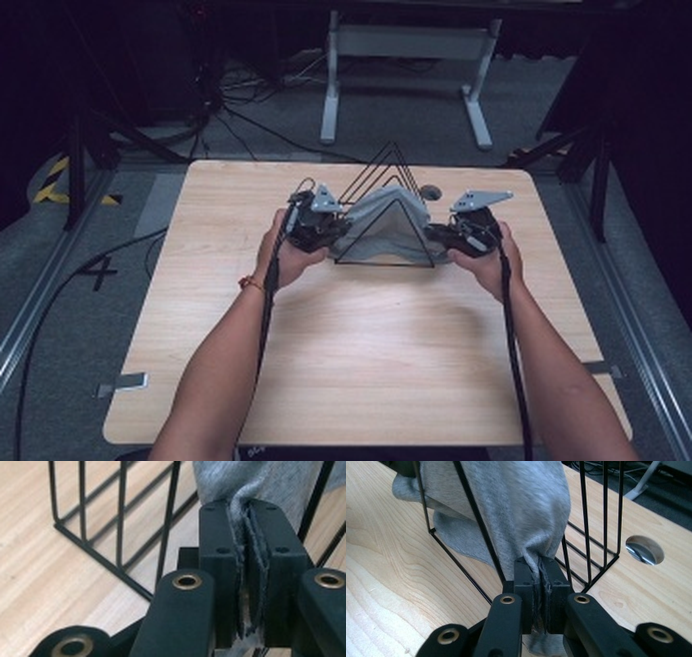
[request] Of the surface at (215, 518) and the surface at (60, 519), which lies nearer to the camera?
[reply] That's the surface at (215, 518).
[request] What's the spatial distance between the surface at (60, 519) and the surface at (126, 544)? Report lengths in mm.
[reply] Best guess: 53 millimeters.
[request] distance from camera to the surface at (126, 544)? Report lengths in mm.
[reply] Looks like 225 millimeters.
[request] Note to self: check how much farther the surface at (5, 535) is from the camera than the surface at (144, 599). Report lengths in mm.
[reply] The gap is 46 millimeters.
